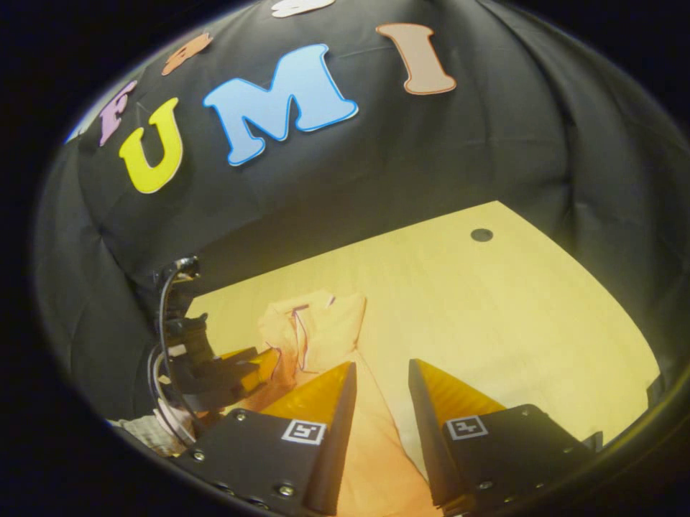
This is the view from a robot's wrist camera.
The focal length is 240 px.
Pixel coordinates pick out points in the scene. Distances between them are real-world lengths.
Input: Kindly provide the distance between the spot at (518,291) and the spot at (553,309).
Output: Estimated: 3.1 inches.
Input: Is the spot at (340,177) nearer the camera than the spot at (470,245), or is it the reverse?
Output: The spot at (470,245) is nearer the lens.
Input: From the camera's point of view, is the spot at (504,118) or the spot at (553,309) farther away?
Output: The spot at (504,118), I'd say.
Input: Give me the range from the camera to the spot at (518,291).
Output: Depth: 12.6 inches.
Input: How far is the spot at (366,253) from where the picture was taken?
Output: The depth is 23.9 inches.
